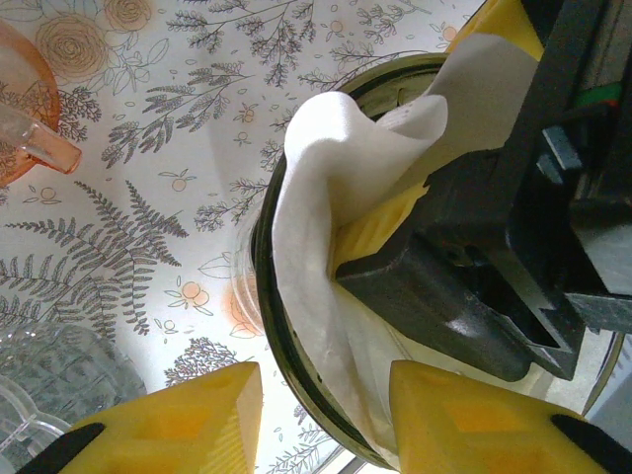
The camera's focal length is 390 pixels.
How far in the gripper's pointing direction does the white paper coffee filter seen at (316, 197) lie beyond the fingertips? 0.6 centimetres
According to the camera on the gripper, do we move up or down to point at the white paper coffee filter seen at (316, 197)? Up
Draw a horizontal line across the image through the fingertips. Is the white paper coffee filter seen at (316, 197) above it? Yes
